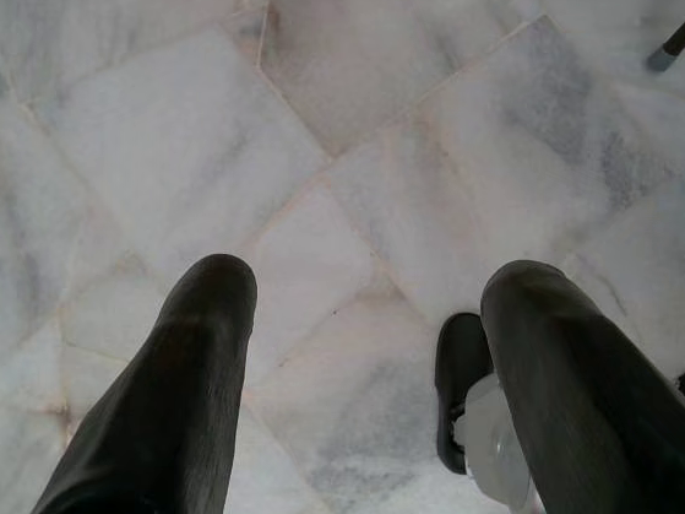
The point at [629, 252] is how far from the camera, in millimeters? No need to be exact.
629
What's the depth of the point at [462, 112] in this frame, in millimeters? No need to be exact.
660
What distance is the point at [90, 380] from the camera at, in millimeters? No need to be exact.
674
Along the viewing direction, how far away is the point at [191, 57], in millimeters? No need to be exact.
697
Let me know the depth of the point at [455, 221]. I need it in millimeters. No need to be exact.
648
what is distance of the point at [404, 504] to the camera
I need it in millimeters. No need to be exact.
622
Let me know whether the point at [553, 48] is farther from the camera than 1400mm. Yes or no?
No
